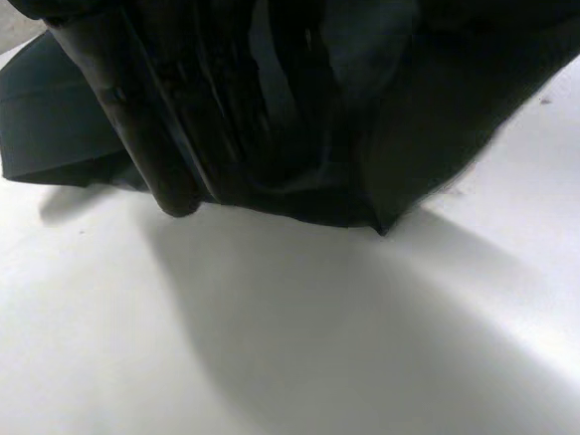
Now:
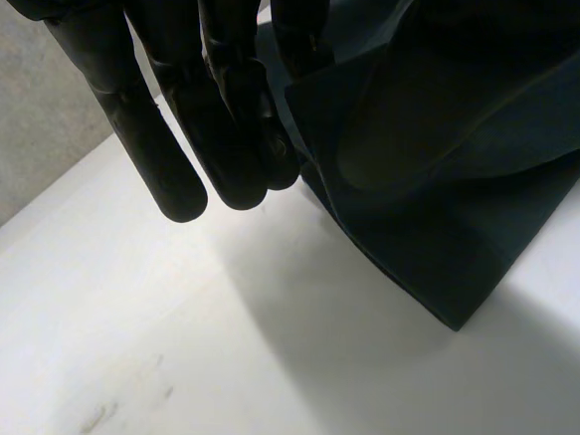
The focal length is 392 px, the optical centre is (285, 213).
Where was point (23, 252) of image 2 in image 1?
out of view
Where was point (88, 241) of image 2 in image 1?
out of view
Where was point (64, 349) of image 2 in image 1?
out of view
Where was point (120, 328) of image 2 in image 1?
out of view
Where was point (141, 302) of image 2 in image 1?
out of view
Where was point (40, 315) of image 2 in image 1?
out of view
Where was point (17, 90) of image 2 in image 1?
out of view
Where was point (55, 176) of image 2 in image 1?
out of view
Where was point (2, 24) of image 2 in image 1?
out of view
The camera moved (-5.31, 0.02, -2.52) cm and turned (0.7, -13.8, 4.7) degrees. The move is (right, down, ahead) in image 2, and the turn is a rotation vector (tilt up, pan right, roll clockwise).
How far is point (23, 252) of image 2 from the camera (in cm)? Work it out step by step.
Match in image 1: out of view, so can't triangulate
Depth ≈ 48.9 cm
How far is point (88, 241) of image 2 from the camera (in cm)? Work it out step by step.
Match in image 1: out of view, so can't triangulate
Depth ≈ 39.0 cm
